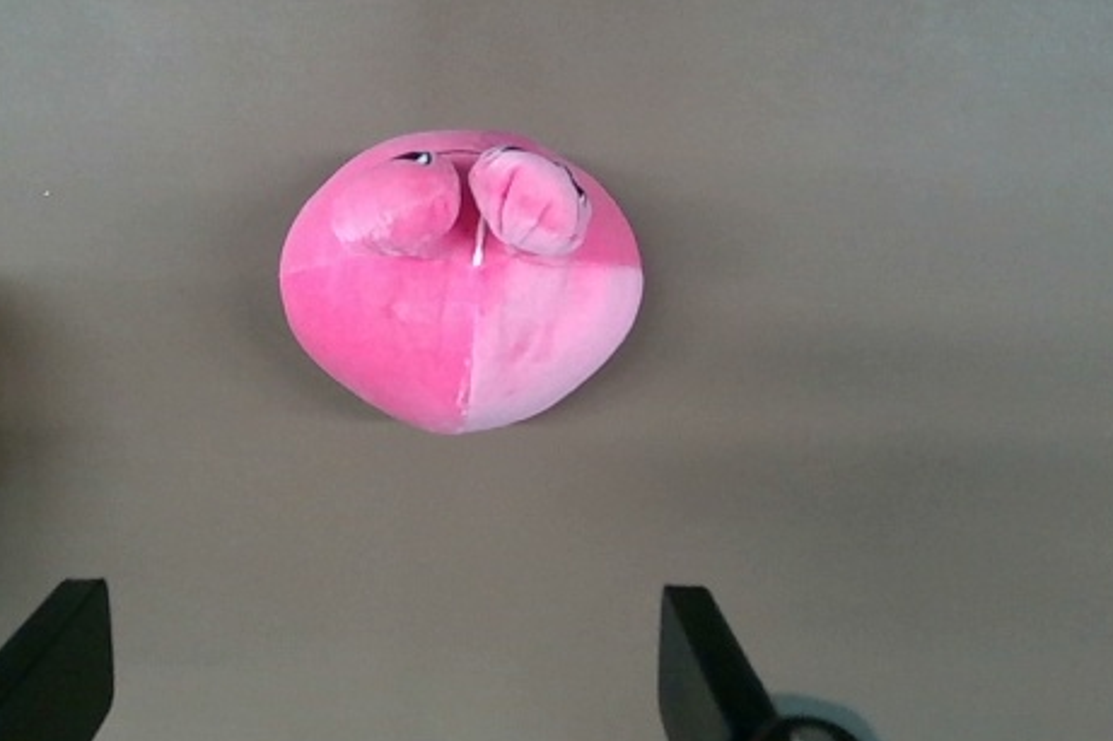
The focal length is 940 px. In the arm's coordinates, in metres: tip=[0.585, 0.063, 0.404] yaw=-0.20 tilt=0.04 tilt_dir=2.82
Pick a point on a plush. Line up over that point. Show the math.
Plush: pixel (459, 271)
Going straight down, the gripper lands at: (452, 334)
Error right in the image ≈ 0.004 m
Error up in the image ≈ 0.029 m
Image right, in the arm's axes = (cos(yaw), sin(yaw)) = (cos(-0.20), sin(-0.20)) = (0.980, -0.199)
Image up, in the arm's axes = (-sin(yaw), cos(yaw)) = (0.199, 0.980)
Move = error right × image right + error up × image up = 0.004 × (0.980, -0.199) + 0.029 × (0.199, 0.980) = (0.010, 0.028) m
Target = tip + move = (0.585, 0.063) + (0.010, 0.028) = (0.595, 0.091) m
Distance to move = √(0.010² + 0.028²) = 0.030 m
Lined up already (within 0.02 m)? 0.030 ≥ 0.02, so no
